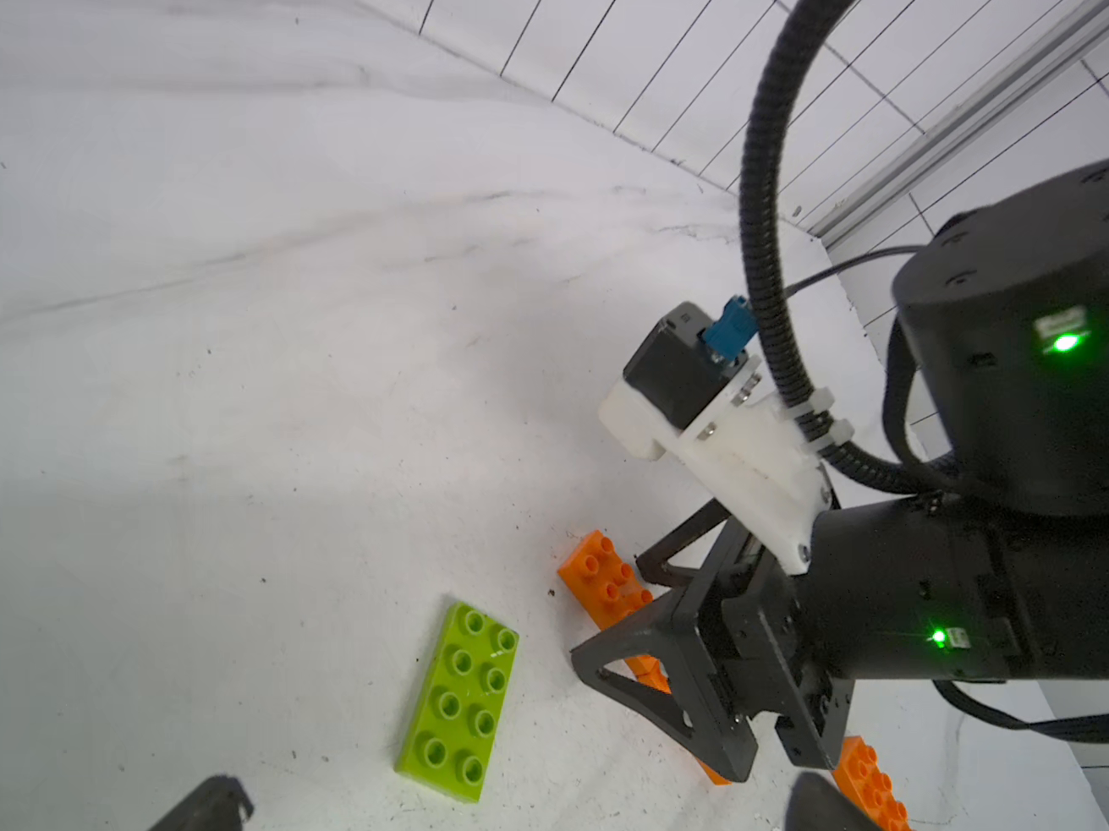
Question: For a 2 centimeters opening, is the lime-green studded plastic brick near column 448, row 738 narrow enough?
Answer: No

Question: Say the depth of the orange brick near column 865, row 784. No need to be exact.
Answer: 32 centimeters

